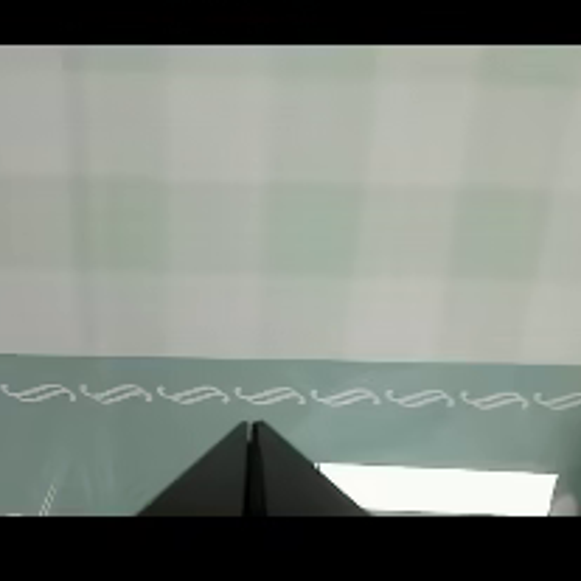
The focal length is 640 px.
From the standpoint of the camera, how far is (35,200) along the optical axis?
27.8cm

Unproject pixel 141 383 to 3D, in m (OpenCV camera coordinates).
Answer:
(-0.073, 0.046, 0.312)

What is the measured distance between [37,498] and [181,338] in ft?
0.387

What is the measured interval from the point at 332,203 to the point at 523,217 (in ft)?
0.291

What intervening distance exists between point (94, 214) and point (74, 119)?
0.041 metres

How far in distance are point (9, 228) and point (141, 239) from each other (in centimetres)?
5.8

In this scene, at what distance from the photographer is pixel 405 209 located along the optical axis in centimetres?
29.8

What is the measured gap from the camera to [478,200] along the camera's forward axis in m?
0.301

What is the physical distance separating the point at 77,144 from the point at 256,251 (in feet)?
0.299

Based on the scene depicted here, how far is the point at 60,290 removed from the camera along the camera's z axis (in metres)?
0.292

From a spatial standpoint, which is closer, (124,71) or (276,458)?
(276,458)

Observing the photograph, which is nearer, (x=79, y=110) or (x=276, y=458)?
(x=276, y=458)

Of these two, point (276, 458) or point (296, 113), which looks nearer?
point (276, 458)

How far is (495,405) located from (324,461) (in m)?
0.093

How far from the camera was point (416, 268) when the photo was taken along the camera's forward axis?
1.013ft

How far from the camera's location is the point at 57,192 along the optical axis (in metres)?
0.278

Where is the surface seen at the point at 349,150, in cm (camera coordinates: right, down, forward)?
(2.6, -6.1, 28.7)

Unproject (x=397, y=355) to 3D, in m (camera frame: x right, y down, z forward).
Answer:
(0.053, 0.032, 0.323)

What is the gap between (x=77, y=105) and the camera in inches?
10.54

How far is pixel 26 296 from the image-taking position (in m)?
0.291

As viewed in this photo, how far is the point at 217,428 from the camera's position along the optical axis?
0.325m
